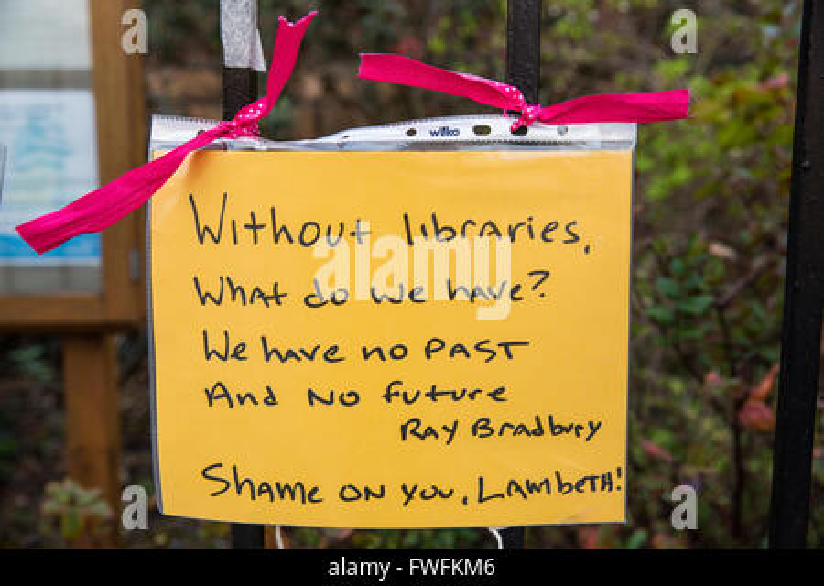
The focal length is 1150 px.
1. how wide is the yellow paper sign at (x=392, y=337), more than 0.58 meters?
no
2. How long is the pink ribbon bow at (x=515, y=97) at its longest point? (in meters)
around 0.202 meters
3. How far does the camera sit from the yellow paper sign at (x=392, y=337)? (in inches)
around 28.2 inches
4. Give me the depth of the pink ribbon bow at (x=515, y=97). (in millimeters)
around 705 millimeters
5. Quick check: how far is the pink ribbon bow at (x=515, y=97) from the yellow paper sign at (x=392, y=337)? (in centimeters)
around 16.6 centimeters
